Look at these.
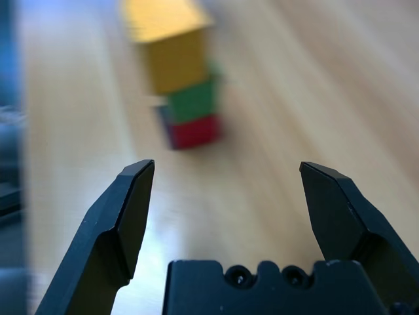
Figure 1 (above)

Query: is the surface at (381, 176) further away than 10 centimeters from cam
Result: Yes
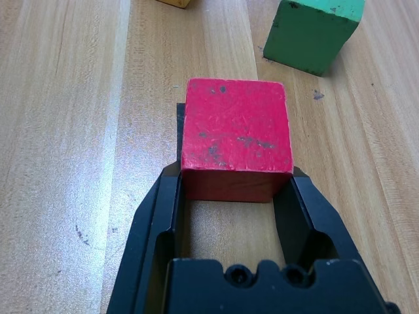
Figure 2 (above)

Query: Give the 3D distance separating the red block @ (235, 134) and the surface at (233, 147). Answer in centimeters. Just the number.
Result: 0.6
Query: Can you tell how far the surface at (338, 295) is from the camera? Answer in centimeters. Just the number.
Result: 5.5
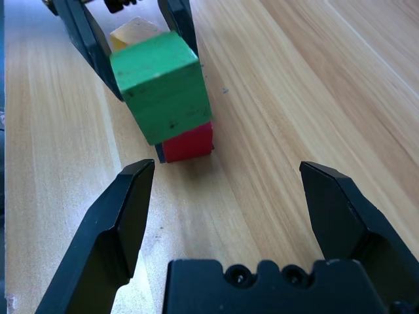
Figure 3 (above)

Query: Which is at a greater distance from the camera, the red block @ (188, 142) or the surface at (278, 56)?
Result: surface at (278, 56)
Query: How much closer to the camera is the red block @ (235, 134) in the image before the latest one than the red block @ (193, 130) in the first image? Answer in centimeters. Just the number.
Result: 11.2
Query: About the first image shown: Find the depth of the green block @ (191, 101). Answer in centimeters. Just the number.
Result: 17.9
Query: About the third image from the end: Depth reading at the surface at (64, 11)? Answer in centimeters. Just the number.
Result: 32.6
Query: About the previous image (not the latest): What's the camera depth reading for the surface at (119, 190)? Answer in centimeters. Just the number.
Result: 12.4
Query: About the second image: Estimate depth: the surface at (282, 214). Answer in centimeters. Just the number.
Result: 10.6
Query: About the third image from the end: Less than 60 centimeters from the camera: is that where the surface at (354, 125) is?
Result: Yes
